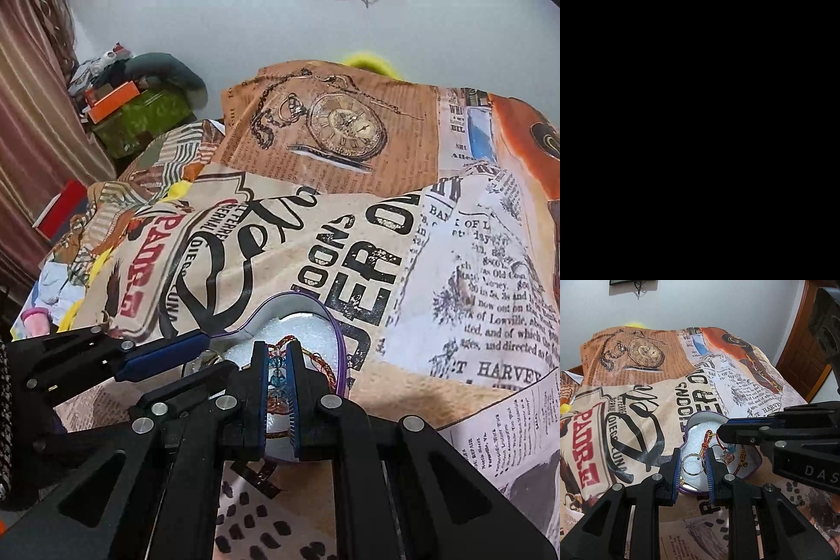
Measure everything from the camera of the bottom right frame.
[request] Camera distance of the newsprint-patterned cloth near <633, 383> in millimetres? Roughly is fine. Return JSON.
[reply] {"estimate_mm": 309}
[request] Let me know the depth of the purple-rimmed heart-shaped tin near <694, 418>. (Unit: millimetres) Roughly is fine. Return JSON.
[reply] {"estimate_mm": 163}
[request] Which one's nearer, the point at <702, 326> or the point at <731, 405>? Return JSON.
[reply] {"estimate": "point at <731, 405>"}
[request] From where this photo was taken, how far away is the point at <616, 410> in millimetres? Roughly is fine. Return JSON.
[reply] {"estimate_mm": 175}
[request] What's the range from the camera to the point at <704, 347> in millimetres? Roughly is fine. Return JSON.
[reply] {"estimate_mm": 528}
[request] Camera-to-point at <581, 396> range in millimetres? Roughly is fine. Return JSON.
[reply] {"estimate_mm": 235}
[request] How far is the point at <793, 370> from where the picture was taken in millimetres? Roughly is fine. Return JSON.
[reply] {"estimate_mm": 1535}
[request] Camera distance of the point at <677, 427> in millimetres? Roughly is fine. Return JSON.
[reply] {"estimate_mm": 183}
